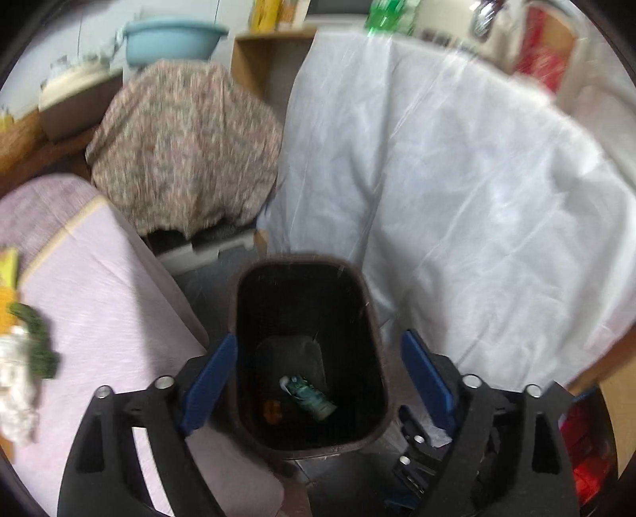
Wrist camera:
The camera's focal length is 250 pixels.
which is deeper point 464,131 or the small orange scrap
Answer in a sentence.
For point 464,131 versus the small orange scrap, the deeper object is the small orange scrap.

